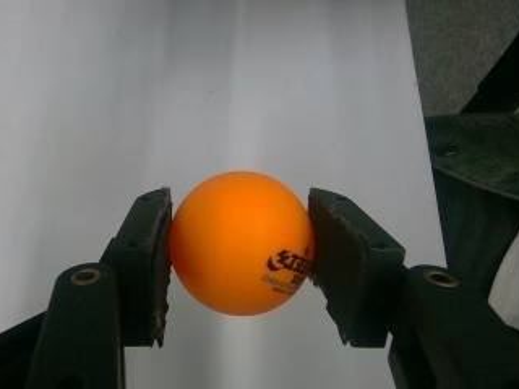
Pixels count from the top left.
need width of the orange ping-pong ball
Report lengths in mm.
36 mm.
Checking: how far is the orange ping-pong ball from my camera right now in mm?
77 mm.
